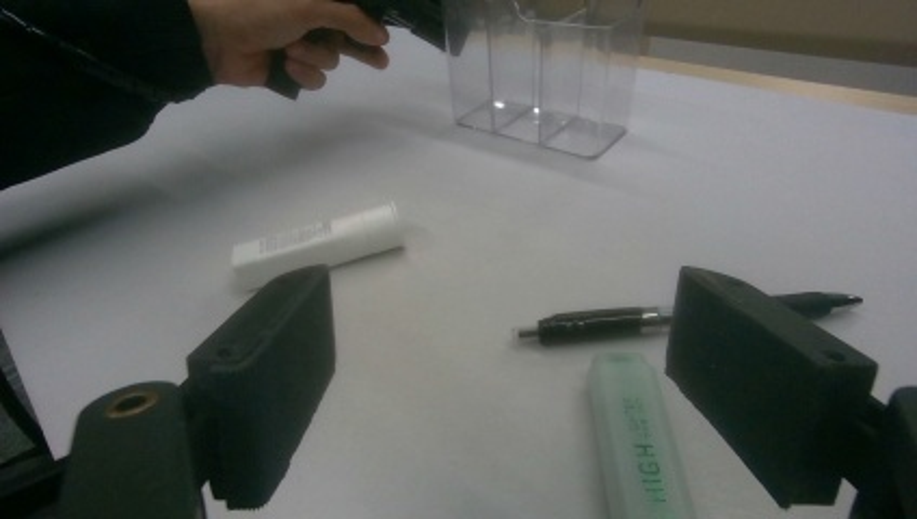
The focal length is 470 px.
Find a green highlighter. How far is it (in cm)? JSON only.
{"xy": [639, 453], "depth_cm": 15.0}
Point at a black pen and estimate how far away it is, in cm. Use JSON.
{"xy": [574, 327], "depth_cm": 20.4}
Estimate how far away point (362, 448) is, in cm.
17.6
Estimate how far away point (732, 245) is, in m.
0.25
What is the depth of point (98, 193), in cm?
34.6
